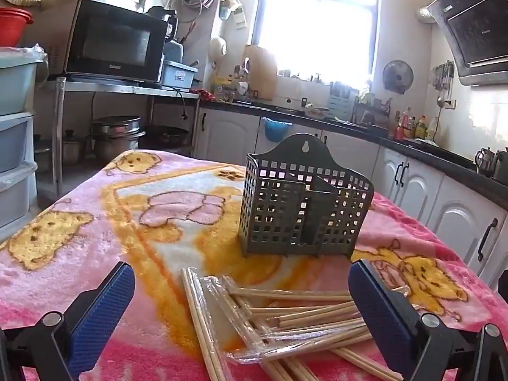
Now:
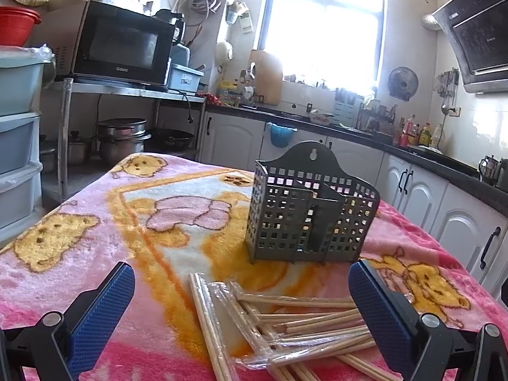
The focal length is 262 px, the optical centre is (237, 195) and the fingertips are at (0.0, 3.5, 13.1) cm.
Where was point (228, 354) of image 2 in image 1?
[220, 348]
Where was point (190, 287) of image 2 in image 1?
[182, 282]
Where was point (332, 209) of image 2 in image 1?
[325, 201]
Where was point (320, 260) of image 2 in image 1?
[314, 253]
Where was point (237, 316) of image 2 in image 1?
[229, 310]
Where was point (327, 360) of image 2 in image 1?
[321, 354]
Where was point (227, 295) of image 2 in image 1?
[219, 289]
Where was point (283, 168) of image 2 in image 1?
[276, 161]
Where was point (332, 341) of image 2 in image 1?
[326, 335]
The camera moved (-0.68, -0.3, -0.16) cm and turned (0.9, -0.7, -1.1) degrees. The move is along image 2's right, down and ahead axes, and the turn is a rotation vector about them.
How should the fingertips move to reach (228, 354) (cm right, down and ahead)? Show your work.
Match in image 1: (220, 348)
Lens distortion: too large to triangulate
Depth by eye ~ 19.1 cm
Right of the camera ~ -0.8 cm
Down from the camera ~ 13.4 cm
From the fingertips = (right, down, depth) - fingertips = (-0.8, 13.4, 19.1) - (0.0, 3.5, 13.1) = (-0.8, 9.9, 6.0) cm
Would closing now pinch that exact spot? no
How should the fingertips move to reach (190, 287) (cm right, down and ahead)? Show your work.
Match in image 1: (182, 282)
Lens distortion: small
Without the rotation = (182, 282) rotated by (-0.9, 0.7, 1.1) degrees = (183, 285)
Parallax in x = 183 - 190 = -7 px, too small to triangulate
Depth by eye ~ 26.9 cm
Right of the camera ~ -5.1 cm
Down from the camera ~ 10.0 cm
From the fingertips = (right, down, depth) - fingertips = (-5.1, 10.0, 26.9) - (0.0, 3.5, 13.1) = (-5.1, 6.5, 13.8) cm
Would closing now pinch that exact spot? no
